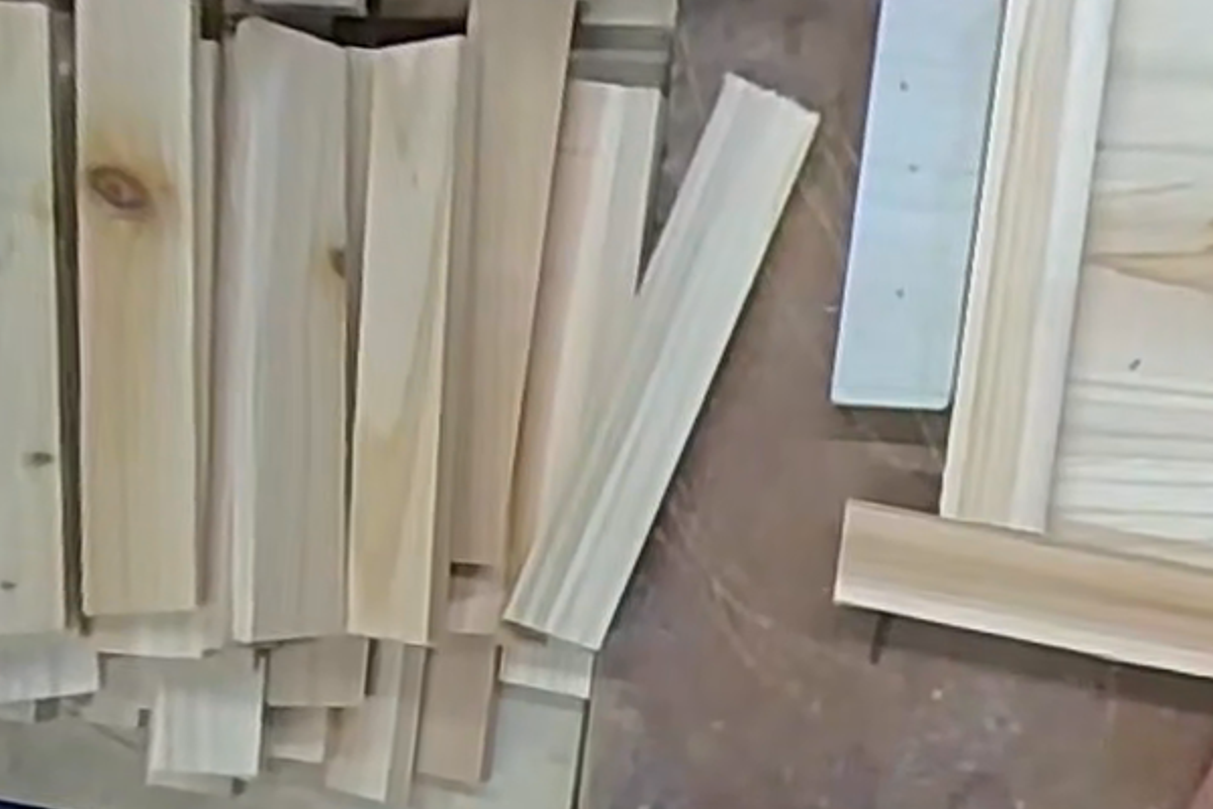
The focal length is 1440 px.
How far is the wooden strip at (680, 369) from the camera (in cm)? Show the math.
Edge pixels: (777, 93), (546, 649)
Actual size ~ 16.3 cm
Apparent size = sqrt((777 - 546)**2 + (649 - 93)**2) = 602 px
Depth = focal length * actual size / apparent size = 1440 * 16.3 / 602 = 39.0 cm
